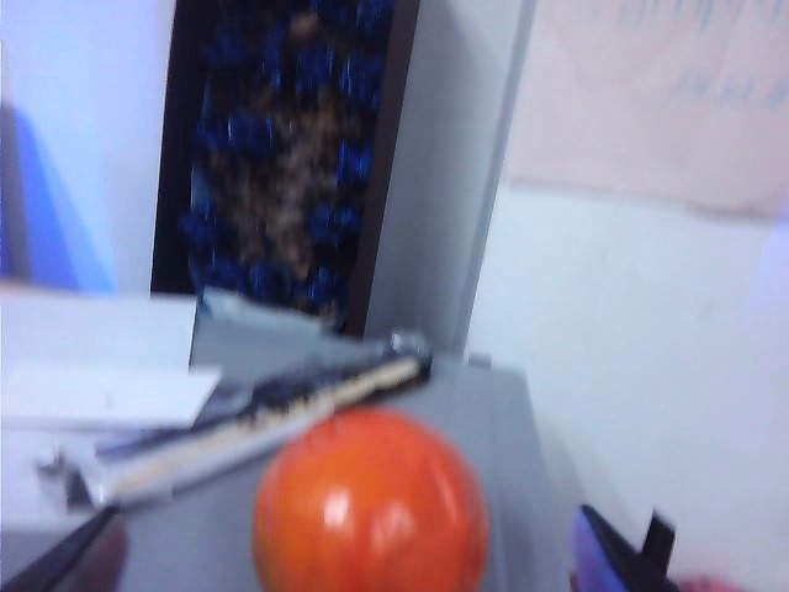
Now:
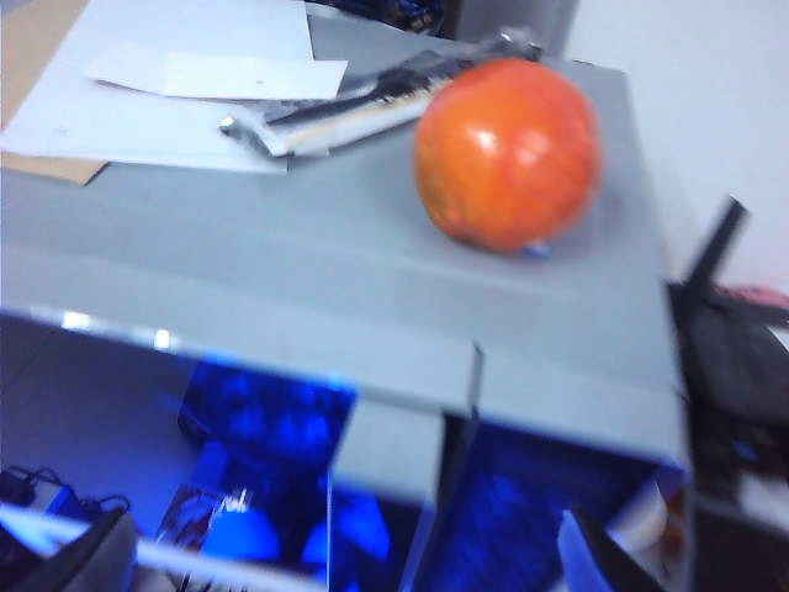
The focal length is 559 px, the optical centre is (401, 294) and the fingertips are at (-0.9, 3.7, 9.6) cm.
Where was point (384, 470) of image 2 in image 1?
out of view
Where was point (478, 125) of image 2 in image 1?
[325, 502]
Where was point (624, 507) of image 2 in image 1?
out of view
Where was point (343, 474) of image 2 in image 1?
out of view
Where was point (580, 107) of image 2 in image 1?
[453, 472]
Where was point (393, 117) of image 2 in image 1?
[258, 445]
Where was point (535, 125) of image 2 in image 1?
[394, 503]
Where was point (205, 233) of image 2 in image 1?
out of view
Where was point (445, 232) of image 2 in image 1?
out of view
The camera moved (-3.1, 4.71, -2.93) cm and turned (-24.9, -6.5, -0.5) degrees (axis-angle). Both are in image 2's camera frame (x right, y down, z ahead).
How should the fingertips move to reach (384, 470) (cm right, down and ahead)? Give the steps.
Same point in image 1: out of view, so can't triangulate
Depth by eye ~ 18.7 cm
Right of the camera = (x - centre x) * depth / focal length = (384 - 401) * 18.7 / 559 = -0.6 cm
Down from the camera = (y - centre y) * depth / focal length = (470 - 294) * 18.7 / 559 = 5.9 cm
Offset = (right, down, depth) - fingertips = (-0.6, 5.9, 18.7) - (-0.9, 3.7, 9.6) = (0.3, 2.2, 9.1) cm
If I closed now, would that point be between the fingertips? no
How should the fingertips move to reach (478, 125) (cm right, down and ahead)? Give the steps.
Same point in image 1: (325, 502)
Lens distortion: small
Corrected for the turn = (325, 502) rotated by (24.9, 6.5, 0.5) degrees = (392, 249)
Parallax in y = 249 - 125 = 124 px
Pixels from centre = 249 - 294 = -45 px
Depth = (focal length * move down - pixels from centre * move ahead) / parallax = (559 * 4.71 - (-45) * (-2.93)) / 124 = (2632.89 - 131.85) / 124 = 2501.04 / 124 = 20.2 cm
Right of the camera = (x - centre x) * depth / focal length = (478 - 401) * 20.2 / 559 = 2.8 cm
Down from the camera = (y - centre y) * depth / focal length = (125 - 294) * 20.2 / 559 = -6.1 cm
Offset = (right, down, depth) - fingertips = (2.8, -6.1, 20.2) - (-0.9, 3.7, 9.6) = (3.7, -9.8, 10.6) cm
If I closed now, would that point be between the fingertips? no
